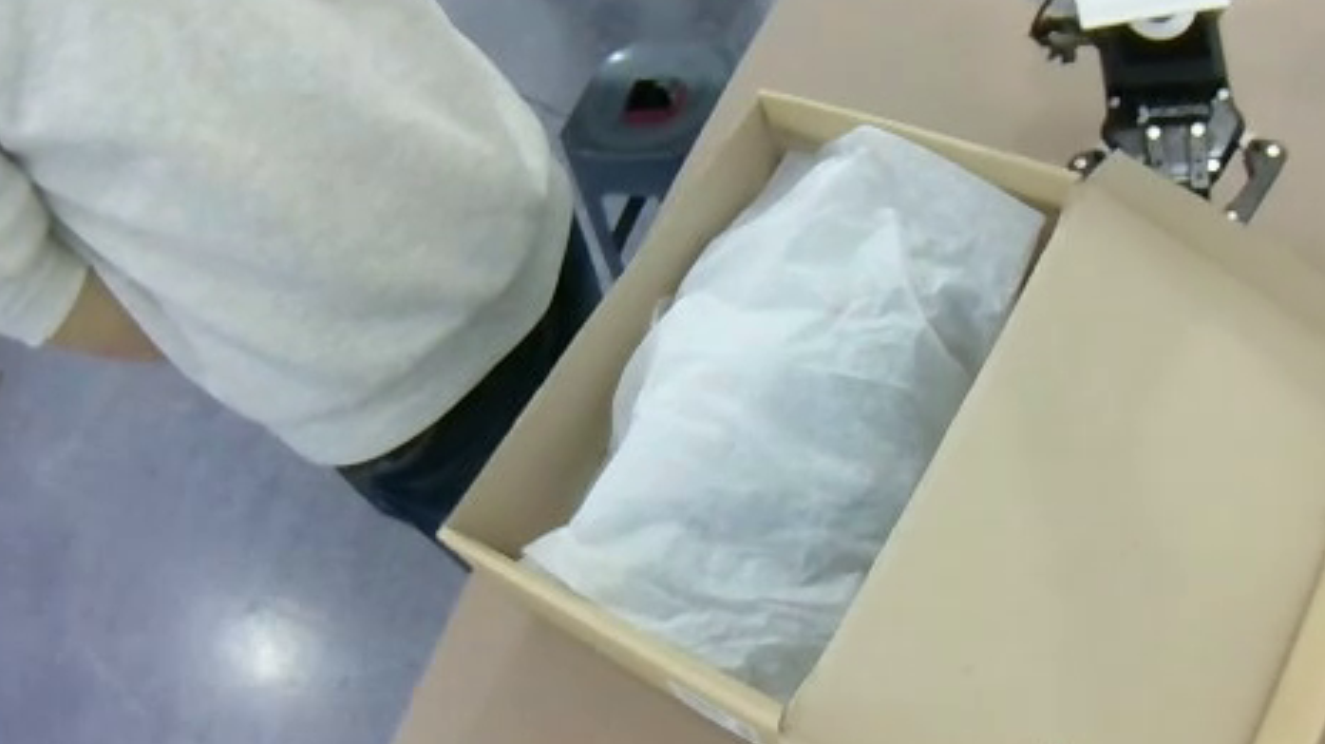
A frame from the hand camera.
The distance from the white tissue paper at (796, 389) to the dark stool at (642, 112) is 1168 mm.
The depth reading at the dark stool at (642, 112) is 1535 mm.
